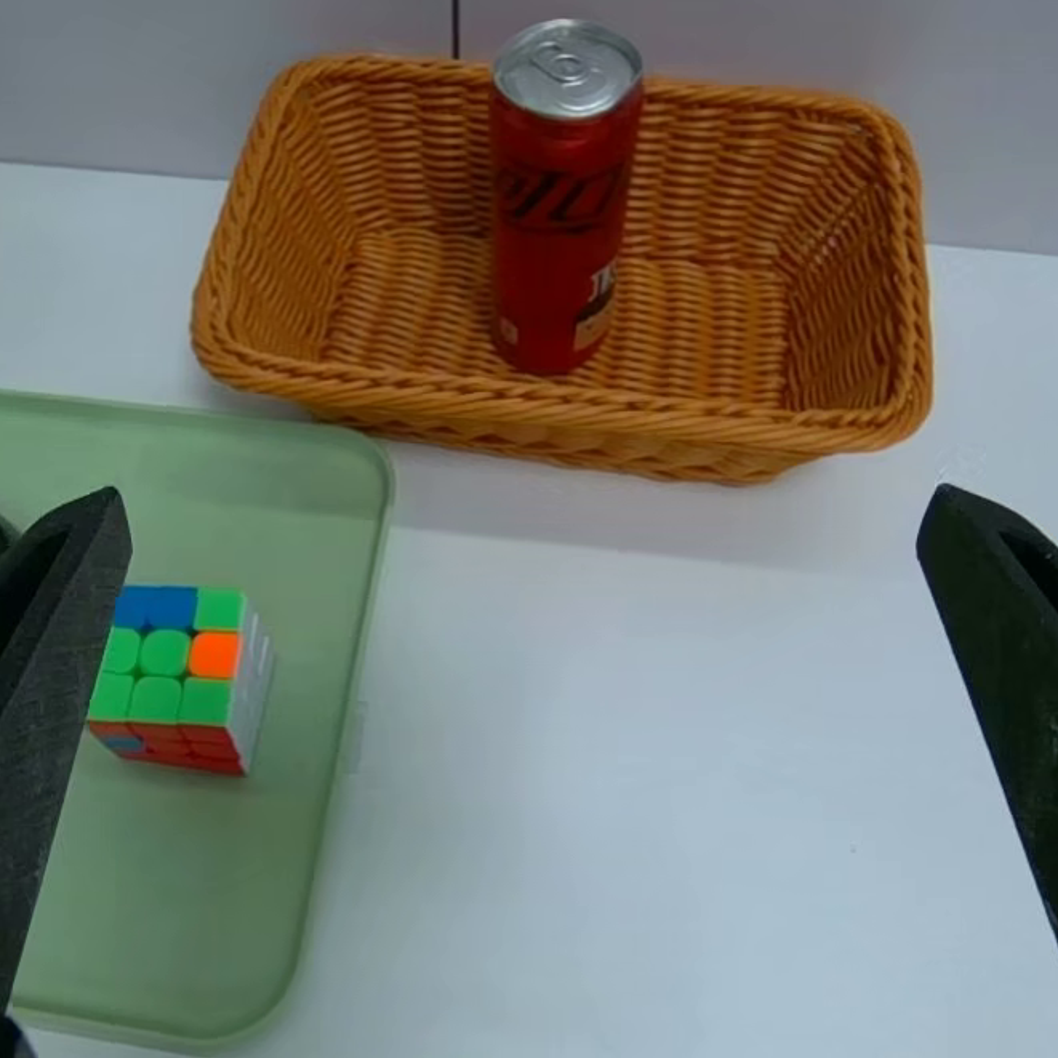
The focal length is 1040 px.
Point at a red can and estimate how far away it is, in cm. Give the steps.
Pixel: (565, 200)
Opposite edges: (495, 198), (626, 198)
Span in the image = 626 - 495 = 131 px
True span ≈ 5.2 cm
Depth = focal length * true span / span in the image = 1040 * 5.2 / 131 = 41.3 cm
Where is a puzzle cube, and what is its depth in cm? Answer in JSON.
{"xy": [178, 681], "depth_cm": 38.1}
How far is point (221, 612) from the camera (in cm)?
39.4
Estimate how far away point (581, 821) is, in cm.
41.1
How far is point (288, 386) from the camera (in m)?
0.41
